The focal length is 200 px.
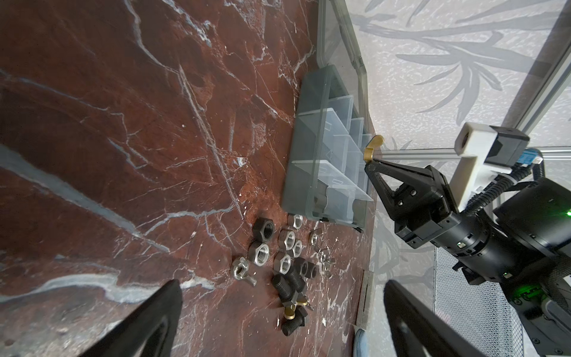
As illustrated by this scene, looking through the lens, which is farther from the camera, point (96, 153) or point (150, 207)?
point (150, 207)

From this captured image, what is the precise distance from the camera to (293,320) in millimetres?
290

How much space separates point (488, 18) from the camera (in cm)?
38.7

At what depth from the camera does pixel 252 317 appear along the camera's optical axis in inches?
9.34

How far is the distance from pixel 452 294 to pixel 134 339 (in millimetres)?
835

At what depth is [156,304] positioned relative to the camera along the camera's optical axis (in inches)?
3.03

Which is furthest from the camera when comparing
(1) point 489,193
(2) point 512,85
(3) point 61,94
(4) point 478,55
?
(2) point 512,85

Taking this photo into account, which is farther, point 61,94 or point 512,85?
point 512,85

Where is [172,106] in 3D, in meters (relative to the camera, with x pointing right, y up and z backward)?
(-0.085, 0.050, -0.151)

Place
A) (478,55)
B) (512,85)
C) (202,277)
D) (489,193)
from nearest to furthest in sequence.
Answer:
(202,277) < (489,193) < (478,55) < (512,85)

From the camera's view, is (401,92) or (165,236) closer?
(165,236)

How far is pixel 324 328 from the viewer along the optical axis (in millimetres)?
420

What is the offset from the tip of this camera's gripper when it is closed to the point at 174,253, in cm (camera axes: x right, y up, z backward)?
(-8.6, -0.5, -6.4)

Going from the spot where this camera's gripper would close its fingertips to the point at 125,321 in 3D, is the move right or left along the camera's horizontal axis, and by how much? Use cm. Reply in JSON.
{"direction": "left", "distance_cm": 5.4}

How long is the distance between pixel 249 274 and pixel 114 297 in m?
0.125

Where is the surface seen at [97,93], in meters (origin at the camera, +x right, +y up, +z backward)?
(-0.110, 0.046, -0.117)

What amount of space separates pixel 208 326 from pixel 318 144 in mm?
213

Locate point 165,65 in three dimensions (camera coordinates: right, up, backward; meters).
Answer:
(-0.087, 0.077, -0.147)

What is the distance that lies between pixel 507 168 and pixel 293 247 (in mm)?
249

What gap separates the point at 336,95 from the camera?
33.0cm

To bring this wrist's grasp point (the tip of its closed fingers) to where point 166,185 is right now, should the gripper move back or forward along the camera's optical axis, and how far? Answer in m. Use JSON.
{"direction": "forward", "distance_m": 0.056}

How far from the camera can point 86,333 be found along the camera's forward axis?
0.118 meters

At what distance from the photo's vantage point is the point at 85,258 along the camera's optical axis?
116mm

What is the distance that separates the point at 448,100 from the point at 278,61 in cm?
59.1

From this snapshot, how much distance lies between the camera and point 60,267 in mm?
108

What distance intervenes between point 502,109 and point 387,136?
316 mm

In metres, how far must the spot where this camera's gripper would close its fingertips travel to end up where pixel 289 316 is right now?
0.218
